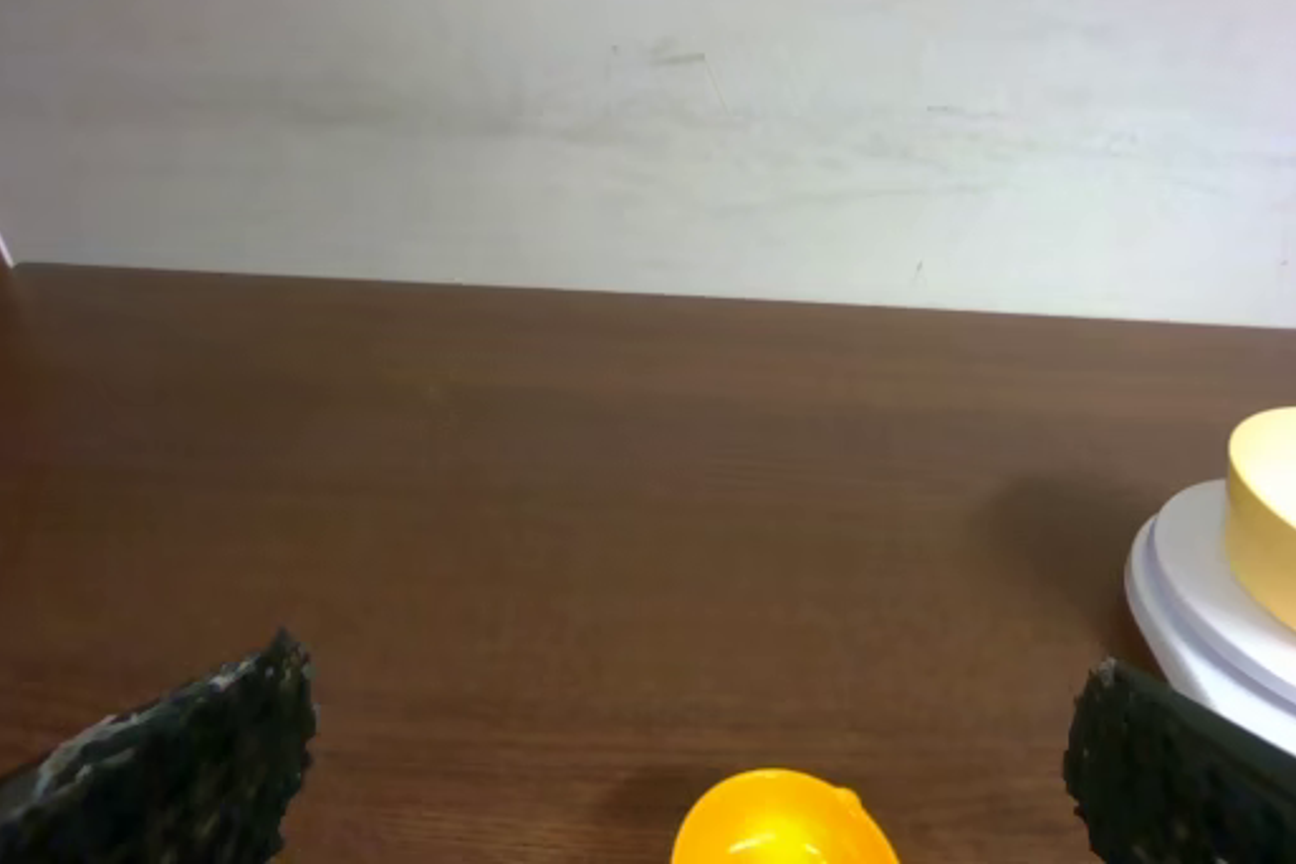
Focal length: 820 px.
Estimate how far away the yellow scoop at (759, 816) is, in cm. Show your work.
True span ~ 5.1 cm
Opposite edges: (688, 816), (867, 816)
Span in the image = 867 - 688 = 179 px
Depth = focal length * true span / span in the image = 820 * 5.1 / 179 = 23.4 cm
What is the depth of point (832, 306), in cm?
62.0
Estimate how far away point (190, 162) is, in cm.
58.6
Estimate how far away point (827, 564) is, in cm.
37.2
